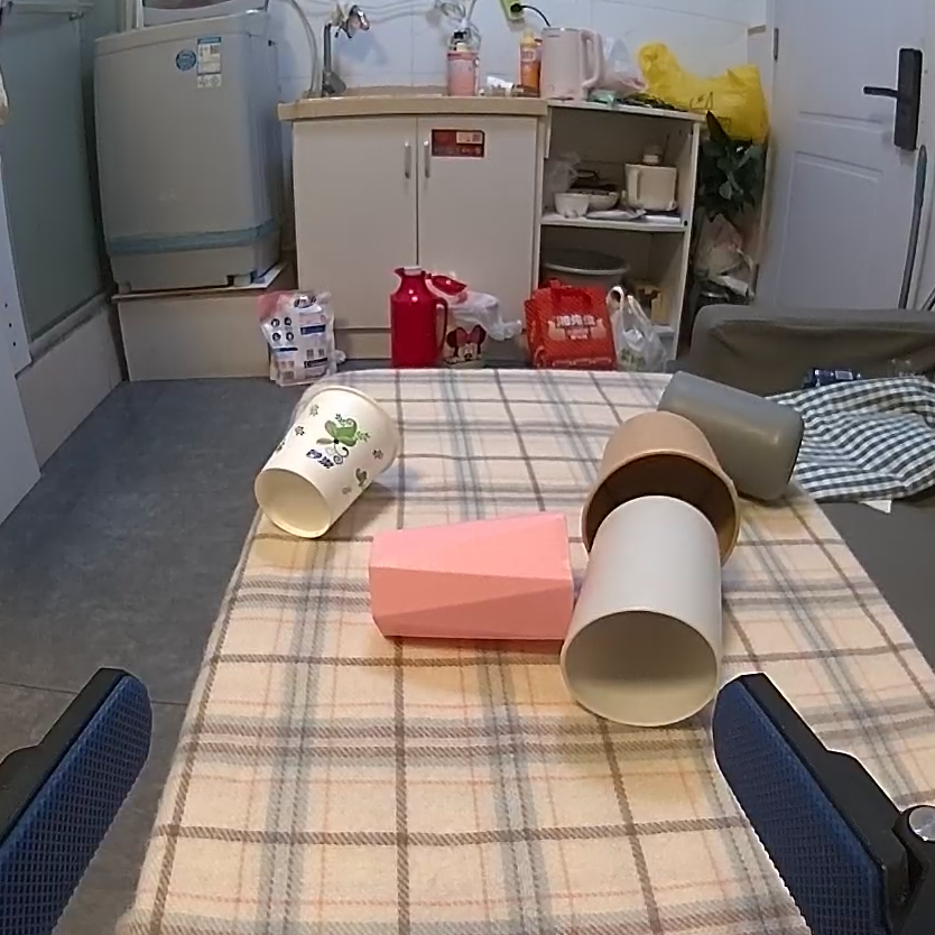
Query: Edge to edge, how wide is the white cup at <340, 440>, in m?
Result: ~0.061 m
